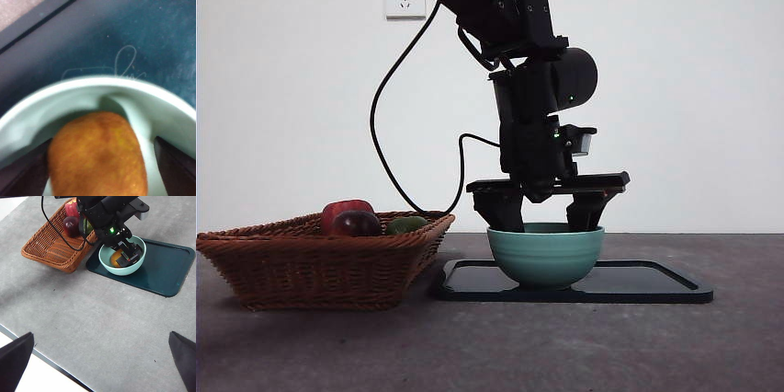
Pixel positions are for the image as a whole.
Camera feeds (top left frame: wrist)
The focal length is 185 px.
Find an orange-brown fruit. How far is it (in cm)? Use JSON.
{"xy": [98, 155], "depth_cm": 8.7}
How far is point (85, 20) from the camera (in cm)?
13.6
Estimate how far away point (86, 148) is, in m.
0.090
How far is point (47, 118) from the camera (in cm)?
11.1
